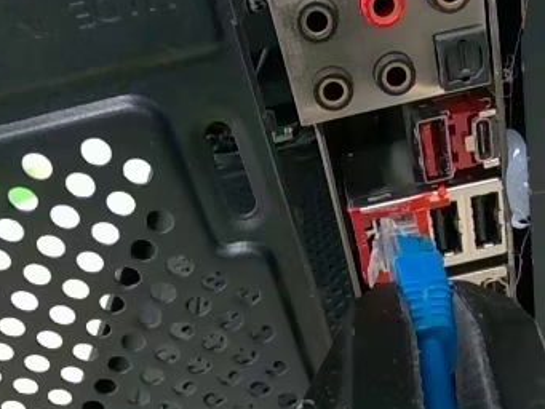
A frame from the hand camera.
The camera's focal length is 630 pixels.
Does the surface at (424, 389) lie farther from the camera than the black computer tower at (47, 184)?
No.
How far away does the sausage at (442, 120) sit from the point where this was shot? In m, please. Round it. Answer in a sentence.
This photo doesn't show any sausage.
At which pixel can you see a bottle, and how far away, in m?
No bottle in view, so I can't say.
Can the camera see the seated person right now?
No.
